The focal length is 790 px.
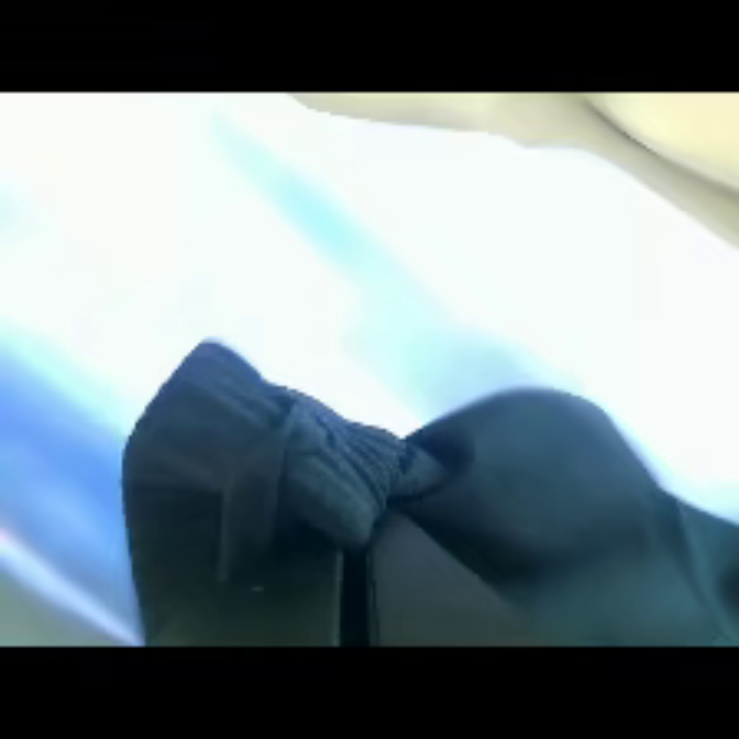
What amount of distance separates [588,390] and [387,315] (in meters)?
0.099

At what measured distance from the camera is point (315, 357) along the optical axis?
353 mm

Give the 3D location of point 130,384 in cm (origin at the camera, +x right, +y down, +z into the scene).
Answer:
(-9.3, 0.1, 34.3)

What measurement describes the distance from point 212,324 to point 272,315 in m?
0.027

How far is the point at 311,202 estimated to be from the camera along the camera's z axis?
0.363m

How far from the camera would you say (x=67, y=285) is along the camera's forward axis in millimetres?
347

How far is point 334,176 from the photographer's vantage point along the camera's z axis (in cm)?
36.3

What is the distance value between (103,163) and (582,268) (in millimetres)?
225

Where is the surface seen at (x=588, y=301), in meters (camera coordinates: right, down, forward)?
(0.114, -0.038, 0.370)

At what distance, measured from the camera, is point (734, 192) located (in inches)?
14.49

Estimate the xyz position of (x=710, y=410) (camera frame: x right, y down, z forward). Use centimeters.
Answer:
(17.0, 1.3, 36.8)

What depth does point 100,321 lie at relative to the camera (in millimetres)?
346

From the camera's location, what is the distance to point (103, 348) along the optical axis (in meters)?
0.345

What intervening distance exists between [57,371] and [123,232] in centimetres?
6.8

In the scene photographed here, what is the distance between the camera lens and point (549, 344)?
36.4cm

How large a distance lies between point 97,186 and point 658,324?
265 mm

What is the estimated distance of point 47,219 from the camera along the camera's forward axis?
35.0cm

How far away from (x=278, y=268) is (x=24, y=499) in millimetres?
147
